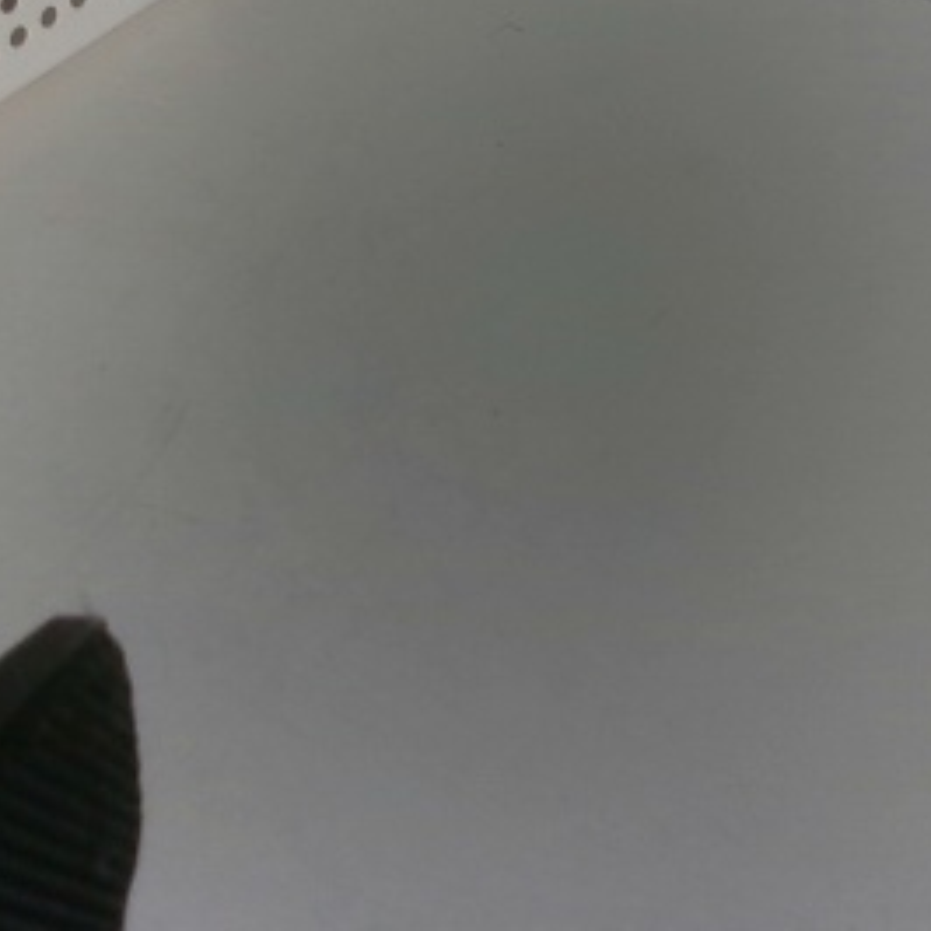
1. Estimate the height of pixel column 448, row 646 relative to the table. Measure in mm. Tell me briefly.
Relative to the table, the height of pixel column 448, row 646 is 0 millimeters.
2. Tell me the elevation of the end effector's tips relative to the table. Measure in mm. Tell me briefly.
The tool tip's height over the table is 263 millimeters.
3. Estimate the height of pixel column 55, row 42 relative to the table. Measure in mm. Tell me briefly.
Relative to the table, the height of pixel column 55, row 42 is 17 millimeters.
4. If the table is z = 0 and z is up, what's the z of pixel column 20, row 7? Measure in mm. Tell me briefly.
Relative to the table, the height of pixel column 20, row 7 is 40 millimeters.
